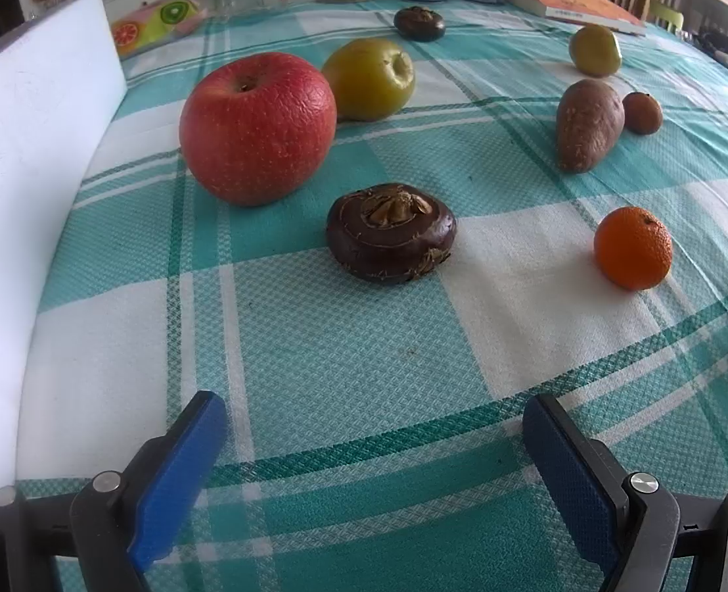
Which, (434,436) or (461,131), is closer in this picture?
(434,436)

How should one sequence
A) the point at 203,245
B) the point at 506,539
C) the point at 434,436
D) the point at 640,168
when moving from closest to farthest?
the point at 506,539, the point at 434,436, the point at 203,245, the point at 640,168

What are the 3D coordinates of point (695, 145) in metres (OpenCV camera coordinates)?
(0.254, -0.114, 0.217)

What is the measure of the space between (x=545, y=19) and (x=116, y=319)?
0.536m

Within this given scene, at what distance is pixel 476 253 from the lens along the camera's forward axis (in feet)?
0.495

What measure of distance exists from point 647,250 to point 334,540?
142 mm

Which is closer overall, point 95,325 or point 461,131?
point 95,325

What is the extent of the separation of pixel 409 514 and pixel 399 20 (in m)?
0.358

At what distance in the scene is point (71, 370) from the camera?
0.123 m

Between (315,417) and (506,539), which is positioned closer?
(506,539)

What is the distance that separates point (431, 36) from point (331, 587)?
0.370 metres

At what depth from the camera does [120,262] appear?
0.503ft

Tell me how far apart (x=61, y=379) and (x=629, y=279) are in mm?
218

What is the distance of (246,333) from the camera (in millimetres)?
133

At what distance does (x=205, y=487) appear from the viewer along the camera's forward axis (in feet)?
0.334

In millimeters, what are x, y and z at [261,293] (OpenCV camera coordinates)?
(-37, -1, 142)

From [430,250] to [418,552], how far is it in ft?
0.307

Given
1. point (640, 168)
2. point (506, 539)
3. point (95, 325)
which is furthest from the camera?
point (640, 168)

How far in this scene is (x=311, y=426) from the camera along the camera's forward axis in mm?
114

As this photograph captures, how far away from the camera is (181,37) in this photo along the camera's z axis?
13.70 inches

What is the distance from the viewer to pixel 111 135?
225 millimetres

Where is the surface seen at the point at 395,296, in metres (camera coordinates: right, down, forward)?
(0.011, 0.000, 0.141)

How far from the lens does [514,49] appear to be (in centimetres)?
29.7
